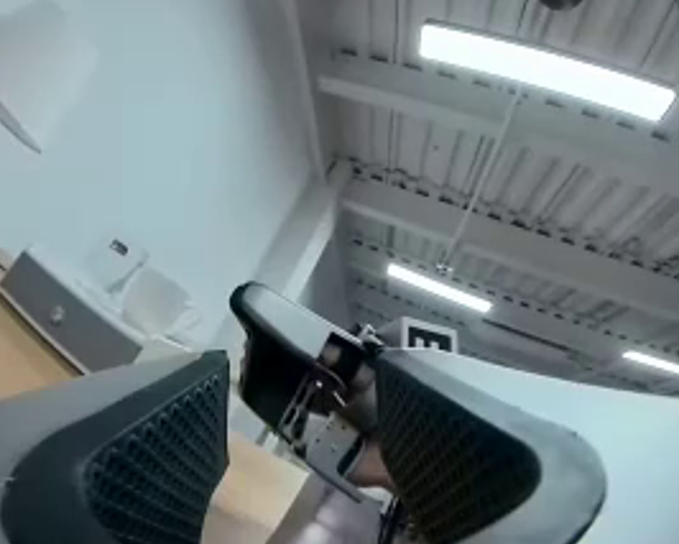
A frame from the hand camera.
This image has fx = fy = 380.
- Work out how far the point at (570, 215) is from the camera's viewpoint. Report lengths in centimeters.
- around 299.6 centimeters
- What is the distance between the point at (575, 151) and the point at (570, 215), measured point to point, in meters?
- around 1.043 meters
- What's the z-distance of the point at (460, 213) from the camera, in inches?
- around 137.2 inches
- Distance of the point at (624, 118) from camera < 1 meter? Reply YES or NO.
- NO
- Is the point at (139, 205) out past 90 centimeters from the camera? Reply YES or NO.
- YES
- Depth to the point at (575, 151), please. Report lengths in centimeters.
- around 210.1 centimeters
